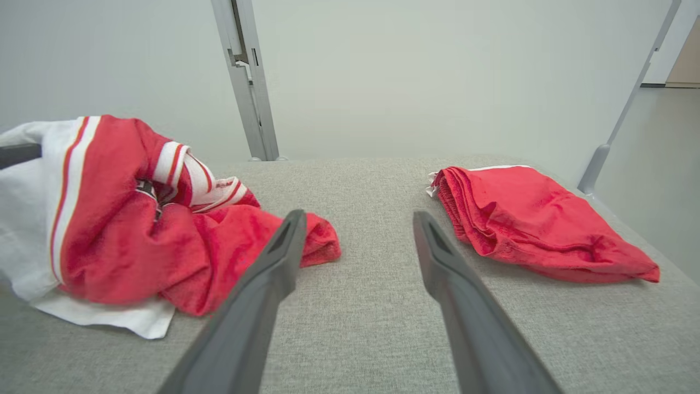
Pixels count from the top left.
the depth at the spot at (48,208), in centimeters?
In this image, the depth of the spot at (48,208) is roughly 17.7 cm.
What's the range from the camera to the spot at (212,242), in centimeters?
Judging by eye, the spot at (212,242) is 20.6 cm from the camera.
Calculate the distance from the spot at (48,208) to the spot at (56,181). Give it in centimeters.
The spot at (48,208) and the spot at (56,181) sit about 1.9 cm from each other.
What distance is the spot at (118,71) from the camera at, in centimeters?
The camera is separated from the spot at (118,71) by 59.8 cm.
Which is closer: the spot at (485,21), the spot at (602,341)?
Of the spot at (485,21) and the spot at (602,341), the camera is closer to the spot at (602,341).
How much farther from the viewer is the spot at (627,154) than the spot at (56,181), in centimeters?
Behind the spot at (56,181), at a greater camera distance, sits the spot at (627,154), by 69.4 cm.
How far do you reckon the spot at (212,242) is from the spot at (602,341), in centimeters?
As the crow flies, the spot at (212,242) to the spot at (602,341) is 29.1 cm.
